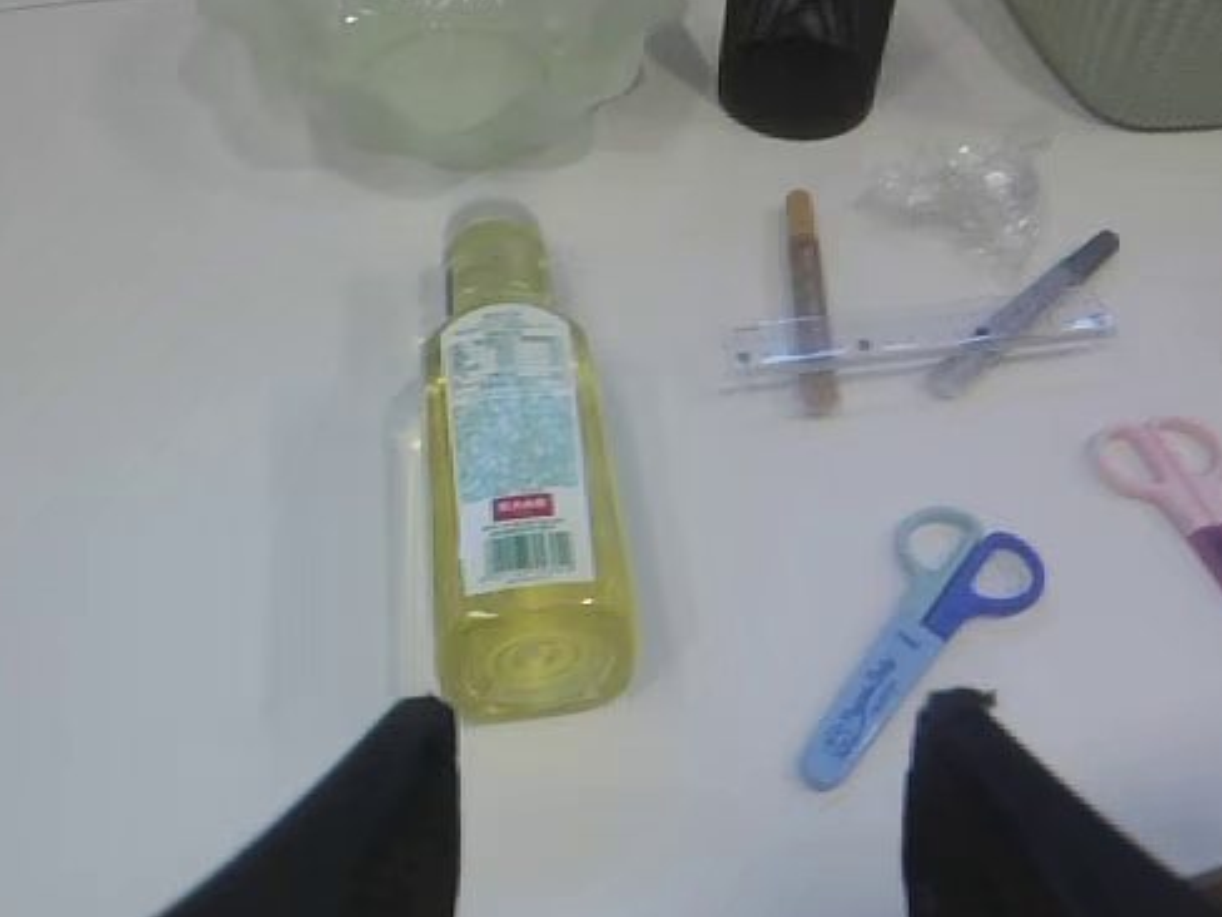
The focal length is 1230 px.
Prompt: Along the camera axes (x right, y down, z forward), how far is the blue scissors from the camera in each direction? Give signed values in inches.
Response: (3.8, 2.0, 16.6)

Prompt: What would the coordinates of the bottle be in the camera's reference frame (x right, y down, z forward), in inches?
Response: (-1.5, 1.0, 14.2)

